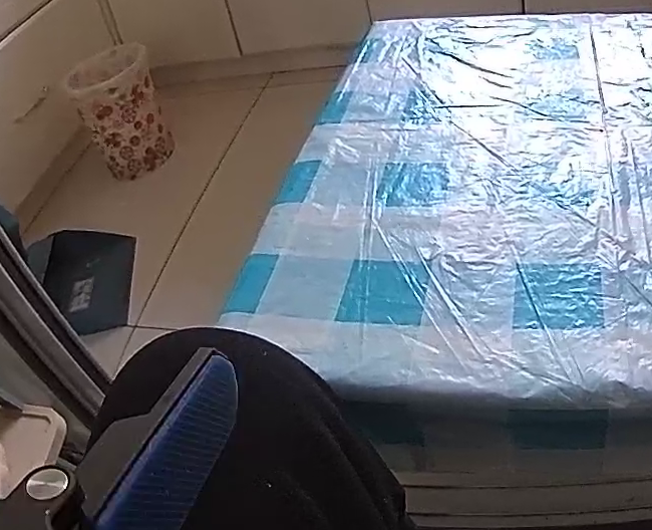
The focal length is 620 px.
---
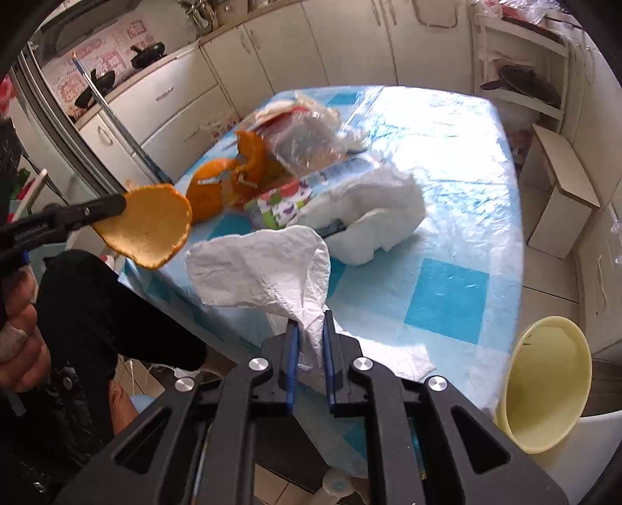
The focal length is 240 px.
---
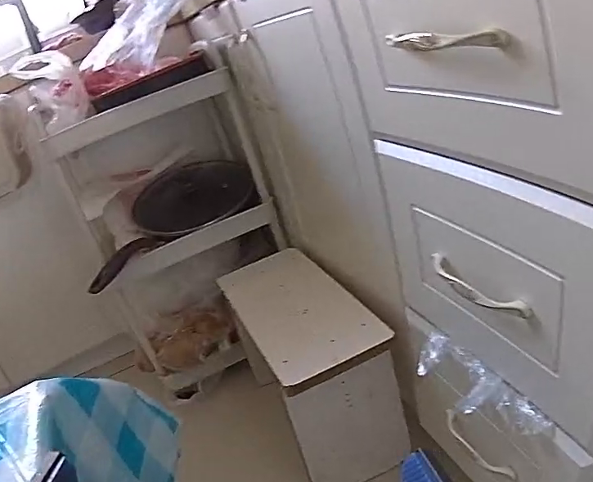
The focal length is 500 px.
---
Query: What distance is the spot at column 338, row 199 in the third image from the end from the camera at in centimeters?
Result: 48.2
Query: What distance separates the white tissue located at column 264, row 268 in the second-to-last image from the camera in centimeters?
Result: 12.4
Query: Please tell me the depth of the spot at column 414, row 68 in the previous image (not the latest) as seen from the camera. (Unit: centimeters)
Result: 72.9
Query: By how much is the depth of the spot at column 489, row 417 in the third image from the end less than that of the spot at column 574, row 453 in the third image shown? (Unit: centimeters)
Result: 5.0
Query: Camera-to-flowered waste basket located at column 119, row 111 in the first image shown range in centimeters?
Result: 130.0
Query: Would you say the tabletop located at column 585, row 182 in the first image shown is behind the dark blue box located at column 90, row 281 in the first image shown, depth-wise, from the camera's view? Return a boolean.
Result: false
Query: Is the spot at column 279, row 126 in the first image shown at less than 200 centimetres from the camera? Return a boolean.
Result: true
